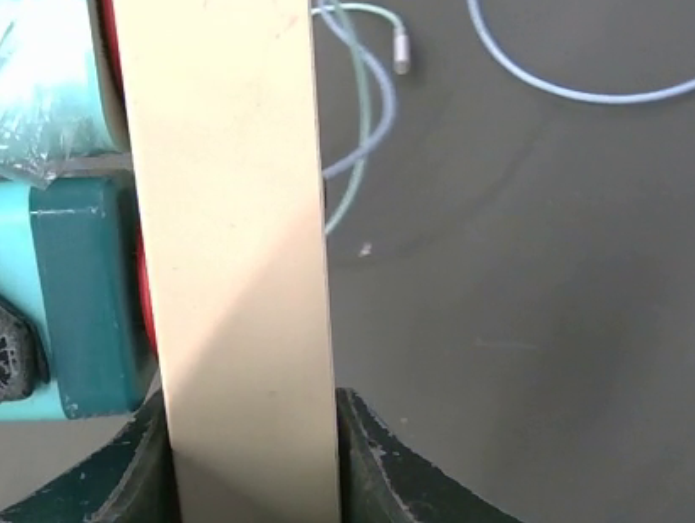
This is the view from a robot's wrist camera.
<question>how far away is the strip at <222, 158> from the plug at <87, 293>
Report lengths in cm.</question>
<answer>3.1</answer>
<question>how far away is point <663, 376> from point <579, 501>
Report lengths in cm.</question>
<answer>5.3</answer>
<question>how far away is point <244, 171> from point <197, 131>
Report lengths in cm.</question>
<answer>0.9</answer>
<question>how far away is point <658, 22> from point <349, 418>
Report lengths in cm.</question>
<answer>24.3</answer>
